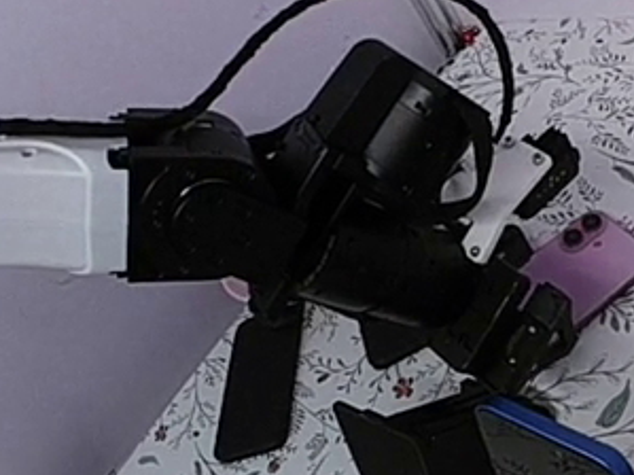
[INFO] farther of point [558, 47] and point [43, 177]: point [558, 47]
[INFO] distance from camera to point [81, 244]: 0.293 m
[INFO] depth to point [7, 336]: 0.632 m
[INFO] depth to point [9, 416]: 0.640 m
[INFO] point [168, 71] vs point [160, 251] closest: point [160, 251]
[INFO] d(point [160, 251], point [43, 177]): 0.058 m
